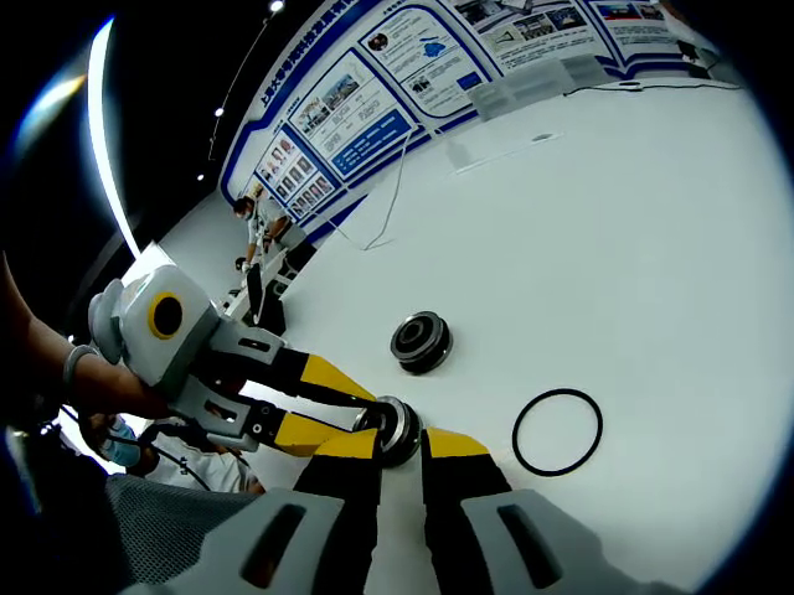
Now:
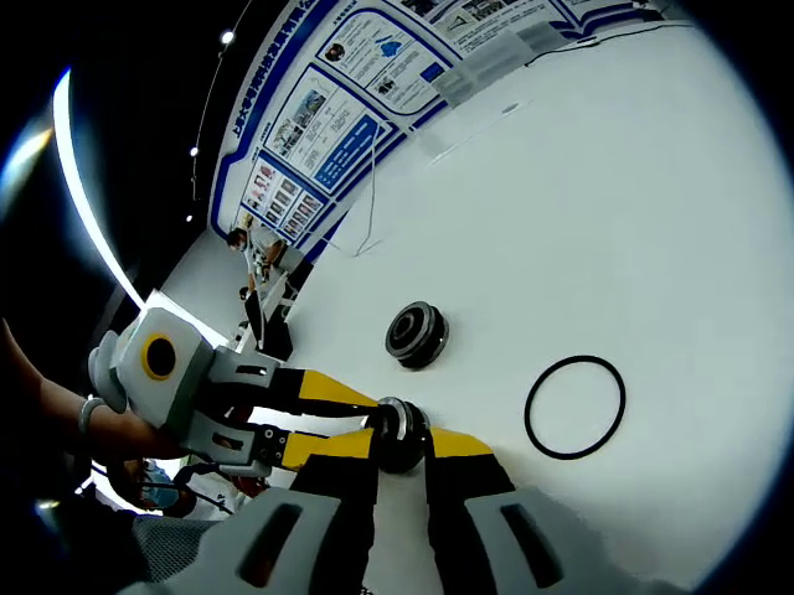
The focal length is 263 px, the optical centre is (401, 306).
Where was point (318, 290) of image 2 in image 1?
[319, 275]
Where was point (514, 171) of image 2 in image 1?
[537, 203]
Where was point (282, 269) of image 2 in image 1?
[282, 245]
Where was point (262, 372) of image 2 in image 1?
[265, 349]
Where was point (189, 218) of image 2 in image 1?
[200, 177]
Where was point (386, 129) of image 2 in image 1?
[412, 127]
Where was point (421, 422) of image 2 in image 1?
[417, 424]
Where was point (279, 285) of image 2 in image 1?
[277, 261]
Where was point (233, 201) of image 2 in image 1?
[247, 168]
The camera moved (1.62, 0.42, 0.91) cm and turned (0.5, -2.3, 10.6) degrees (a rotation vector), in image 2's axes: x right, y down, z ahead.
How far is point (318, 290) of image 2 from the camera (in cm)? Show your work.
Match in image 1: (319, 275)
Lens distortion: small
Without the rotation = (319, 275) rotated by (-0.5, 2.3, -10.6) degrees = (326, 292)
Disparity in x = 326 − 318 = 8 px, too small to triangulate
Estimated depth ≈ 54.4 cm
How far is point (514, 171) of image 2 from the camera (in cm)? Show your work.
Match in image 1: (537, 203)
Lens distortion: too large to triangulate
Estimated depth ≈ 21.6 cm
